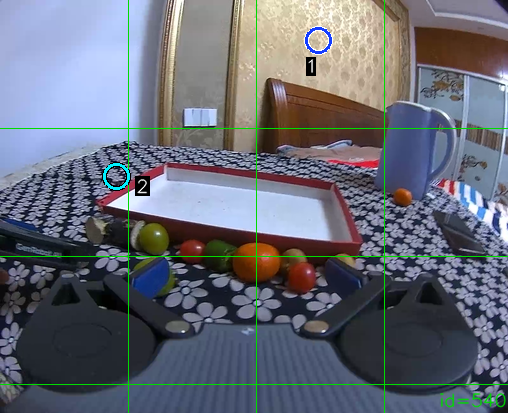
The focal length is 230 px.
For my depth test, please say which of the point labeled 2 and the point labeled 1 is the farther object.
point labeled 1
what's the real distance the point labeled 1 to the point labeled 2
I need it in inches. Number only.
65.7
